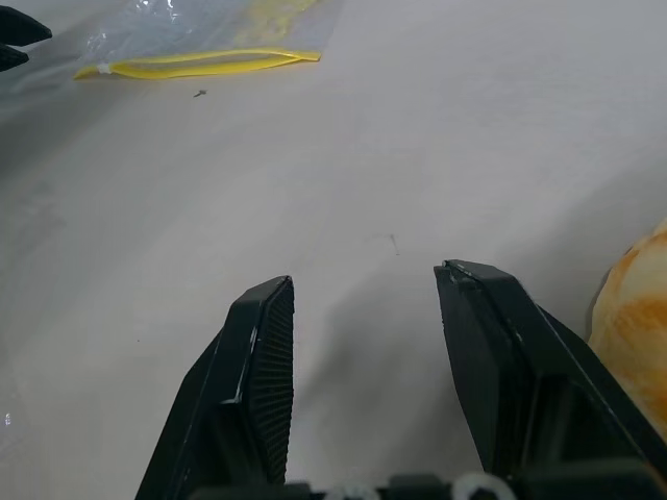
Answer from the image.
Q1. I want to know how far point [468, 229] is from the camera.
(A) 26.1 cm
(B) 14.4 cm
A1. B

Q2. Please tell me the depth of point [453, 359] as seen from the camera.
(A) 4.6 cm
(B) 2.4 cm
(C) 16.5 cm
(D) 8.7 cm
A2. D

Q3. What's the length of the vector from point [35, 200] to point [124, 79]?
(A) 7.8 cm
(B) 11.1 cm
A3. B

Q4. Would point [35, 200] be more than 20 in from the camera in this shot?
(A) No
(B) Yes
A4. A

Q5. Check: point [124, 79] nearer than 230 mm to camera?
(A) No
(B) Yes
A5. A

